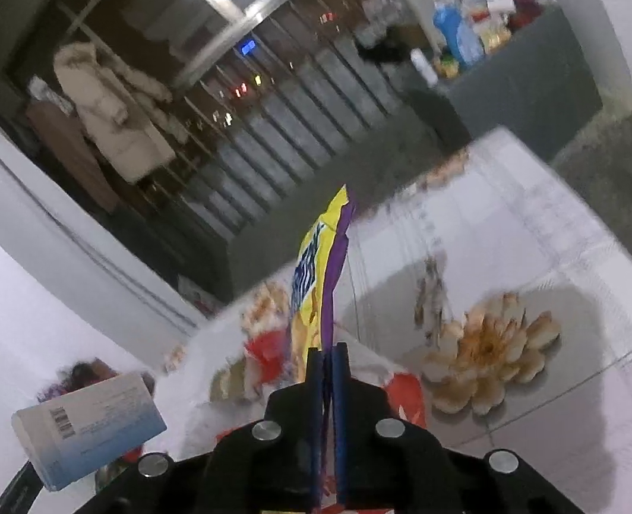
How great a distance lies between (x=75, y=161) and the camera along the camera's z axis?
1687mm

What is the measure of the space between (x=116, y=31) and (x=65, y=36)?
0.435 metres

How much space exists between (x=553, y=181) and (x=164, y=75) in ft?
8.368

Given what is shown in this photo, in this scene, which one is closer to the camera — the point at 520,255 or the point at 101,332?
the point at 520,255

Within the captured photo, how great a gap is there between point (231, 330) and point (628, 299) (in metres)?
0.535

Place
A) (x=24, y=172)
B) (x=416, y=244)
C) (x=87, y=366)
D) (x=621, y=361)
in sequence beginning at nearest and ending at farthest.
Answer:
(x=621, y=361)
(x=416, y=244)
(x=24, y=172)
(x=87, y=366)

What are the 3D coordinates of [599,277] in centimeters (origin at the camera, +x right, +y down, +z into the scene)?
(21.4, 1.3, 21.6)

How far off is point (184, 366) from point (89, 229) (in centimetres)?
99.5

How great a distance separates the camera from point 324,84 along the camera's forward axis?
7.177 ft

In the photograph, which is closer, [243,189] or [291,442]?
[291,442]

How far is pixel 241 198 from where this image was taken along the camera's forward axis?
8.498ft

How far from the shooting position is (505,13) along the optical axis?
0.820 m

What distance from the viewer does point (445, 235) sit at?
14.69 inches

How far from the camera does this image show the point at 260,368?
0.412 metres

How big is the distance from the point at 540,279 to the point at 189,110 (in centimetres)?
240.9

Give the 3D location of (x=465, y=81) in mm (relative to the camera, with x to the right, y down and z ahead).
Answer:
(391, -468, 830)

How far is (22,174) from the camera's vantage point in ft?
3.688

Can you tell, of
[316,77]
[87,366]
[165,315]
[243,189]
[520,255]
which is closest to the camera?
[520,255]

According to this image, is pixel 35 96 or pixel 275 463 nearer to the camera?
pixel 275 463

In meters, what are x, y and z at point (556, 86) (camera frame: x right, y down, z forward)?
(0.733, -0.534, 0.858)

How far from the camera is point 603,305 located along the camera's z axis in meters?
0.200

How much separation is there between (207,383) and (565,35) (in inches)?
51.51

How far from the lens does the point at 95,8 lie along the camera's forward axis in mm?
1793
